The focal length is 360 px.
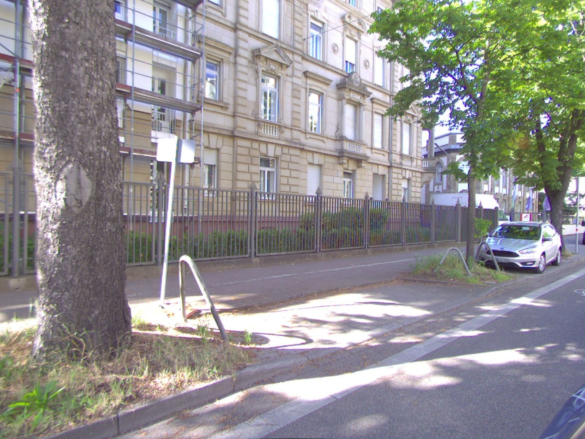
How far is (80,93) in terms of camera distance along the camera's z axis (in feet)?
9.77

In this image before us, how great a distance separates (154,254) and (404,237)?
33.9 ft

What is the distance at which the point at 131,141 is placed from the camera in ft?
39.8

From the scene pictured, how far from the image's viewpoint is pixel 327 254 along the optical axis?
11.6 metres

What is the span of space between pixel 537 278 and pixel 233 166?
11829 mm

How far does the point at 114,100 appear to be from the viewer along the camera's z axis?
3.25 m

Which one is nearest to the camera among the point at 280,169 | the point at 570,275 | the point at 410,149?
the point at 570,275

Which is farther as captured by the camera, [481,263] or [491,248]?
[491,248]

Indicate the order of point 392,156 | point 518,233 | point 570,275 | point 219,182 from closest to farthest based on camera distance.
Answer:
point 570,275
point 518,233
point 219,182
point 392,156

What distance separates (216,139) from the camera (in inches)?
612

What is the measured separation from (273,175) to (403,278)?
10.7 m

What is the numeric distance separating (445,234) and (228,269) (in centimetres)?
1308

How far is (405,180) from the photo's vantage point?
2596 cm

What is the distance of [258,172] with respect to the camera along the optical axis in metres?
20.8

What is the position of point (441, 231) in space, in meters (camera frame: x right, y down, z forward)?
(7.06, 0.56, 17.28)

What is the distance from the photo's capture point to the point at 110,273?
7271mm

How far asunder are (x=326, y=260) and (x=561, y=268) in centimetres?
770

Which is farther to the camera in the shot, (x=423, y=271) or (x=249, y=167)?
(x=249, y=167)

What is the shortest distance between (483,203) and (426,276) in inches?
556

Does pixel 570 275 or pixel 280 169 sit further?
pixel 280 169

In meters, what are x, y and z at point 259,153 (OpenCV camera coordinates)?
(-1.52, -2.98, 16.89)

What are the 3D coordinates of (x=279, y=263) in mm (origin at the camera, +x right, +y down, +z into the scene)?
(-360, 1171, 10027)

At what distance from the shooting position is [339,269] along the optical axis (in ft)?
30.9
